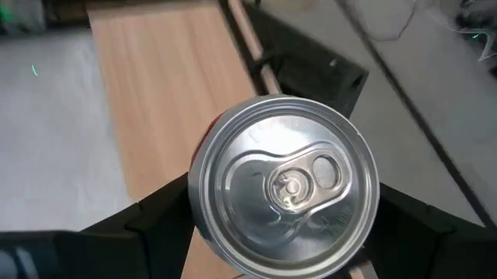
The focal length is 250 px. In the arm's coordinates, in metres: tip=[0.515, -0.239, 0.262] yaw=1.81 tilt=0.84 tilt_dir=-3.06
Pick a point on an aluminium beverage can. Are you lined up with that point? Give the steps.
Aluminium beverage can: pixel (283, 186)
Going straight down, the gripper lands at: (274, 183)
Gap right in the image ≈ -0.005 m (measured in the arm's xy plane; from this camera angle, the point appears right of the landing spot)
Gap up in the image ≈ -0.009 m
Image right, in the arm's axes = (cos(yaw), sin(yaw)) = (cos(1.81), sin(1.81)) = (-0.237, 0.972)
Image up, in the arm's axes = (-sin(yaw), cos(yaw)) = (-0.972, -0.237)
Move = gap right * image right + gap up * image up = -0.005 * (-0.237, 0.972) + (-0.009) * (-0.972, -0.237) = (0.010, -0.003) m
Goal = tip + move = (0.515, -0.239) + (0.010, -0.003) = (0.525, -0.242) m
Length of the move = sqrt(0.010^2 + (-0.003)^2) = 0.010 m
Lined up (within 0.02 m)? 0.010 < 0.02, so yes
